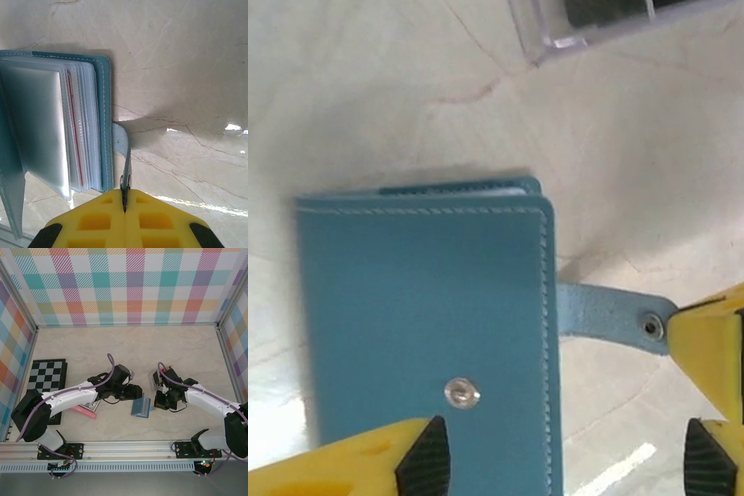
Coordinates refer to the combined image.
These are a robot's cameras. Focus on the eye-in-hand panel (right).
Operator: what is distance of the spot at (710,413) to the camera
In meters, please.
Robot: 0.280
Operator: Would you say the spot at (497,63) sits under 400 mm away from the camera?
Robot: Yes
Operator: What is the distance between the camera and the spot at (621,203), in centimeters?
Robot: 22.7
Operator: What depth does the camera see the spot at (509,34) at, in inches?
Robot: 7.5
